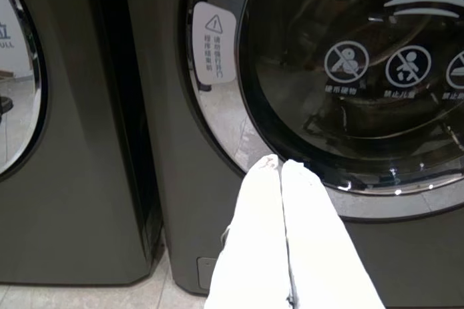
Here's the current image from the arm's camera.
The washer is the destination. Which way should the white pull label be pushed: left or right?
right
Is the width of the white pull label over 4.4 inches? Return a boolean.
false
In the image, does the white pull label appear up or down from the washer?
up
